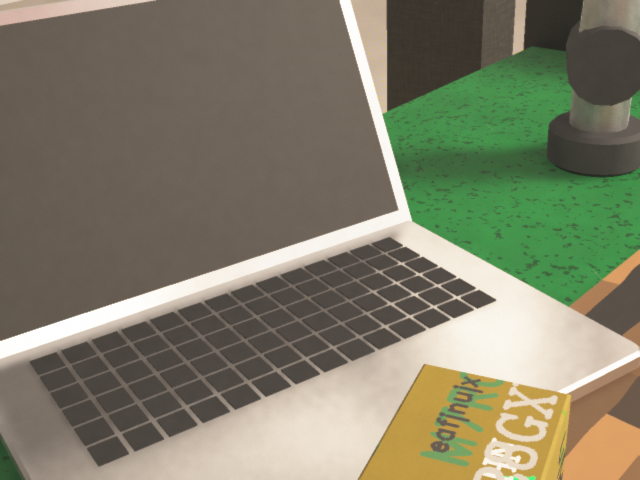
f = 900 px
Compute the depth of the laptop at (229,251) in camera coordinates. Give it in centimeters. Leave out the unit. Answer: 60.3
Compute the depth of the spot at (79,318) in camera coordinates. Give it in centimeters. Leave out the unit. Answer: 55.3
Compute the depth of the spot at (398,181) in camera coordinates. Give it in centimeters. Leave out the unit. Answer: 67.2
